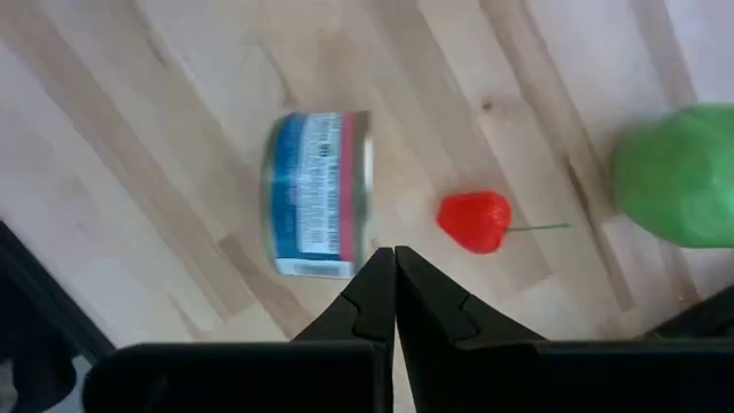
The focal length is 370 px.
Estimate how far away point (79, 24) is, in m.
0.201
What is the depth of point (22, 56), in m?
0.203
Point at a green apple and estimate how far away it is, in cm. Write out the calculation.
Position in the image: (678, 172)
Endpoints: (672, 113), (672, 242)
Span in pixels = 242 - 113 = 129 px
Actual span ≈ 7.1 cm
Distance = focal length × actual span / span in pixels = 370 × 7.1 / 129 = 20.4 cm
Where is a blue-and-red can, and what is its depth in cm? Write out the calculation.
Position in the image: (315, 196)
Endpoints: (317, 113), (317, 275)
Span in pixels = 275 - 113 = 162 px
Actual span ≈ 7.2 cm
Distance = focal length × actual span / span in pixels = 370 × 7.2 / 162 = 16.4 cm
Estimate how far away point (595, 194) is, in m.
0.242
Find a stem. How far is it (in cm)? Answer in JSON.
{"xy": [537, 228], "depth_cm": 24.5}
